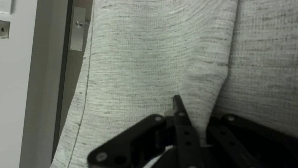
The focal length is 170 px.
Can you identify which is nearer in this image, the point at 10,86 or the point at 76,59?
the point at 10,86

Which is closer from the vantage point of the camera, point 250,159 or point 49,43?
point 250,159

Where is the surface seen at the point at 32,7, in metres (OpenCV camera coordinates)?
(-0.859, -0.568, 1.257)

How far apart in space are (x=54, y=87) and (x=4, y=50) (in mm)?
461

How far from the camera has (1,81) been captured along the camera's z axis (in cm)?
119.3

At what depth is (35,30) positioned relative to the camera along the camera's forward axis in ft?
4.137

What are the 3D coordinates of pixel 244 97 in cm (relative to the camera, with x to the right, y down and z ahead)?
(7.1, 0.9, 12.8)

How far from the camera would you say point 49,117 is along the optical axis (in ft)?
4.992

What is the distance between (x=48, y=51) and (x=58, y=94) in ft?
1.370

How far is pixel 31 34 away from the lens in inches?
49.31

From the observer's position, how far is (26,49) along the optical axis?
4.077 ft

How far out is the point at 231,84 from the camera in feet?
0.434

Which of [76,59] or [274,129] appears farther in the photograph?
[76,59]

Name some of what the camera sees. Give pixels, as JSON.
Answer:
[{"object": "curtain", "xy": [130, 70]}]

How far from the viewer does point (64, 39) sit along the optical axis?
1603 mm

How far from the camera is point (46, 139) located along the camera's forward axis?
152.1 centimetres

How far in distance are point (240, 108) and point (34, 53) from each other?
4.919ft

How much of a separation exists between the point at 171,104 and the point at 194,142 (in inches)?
3.39
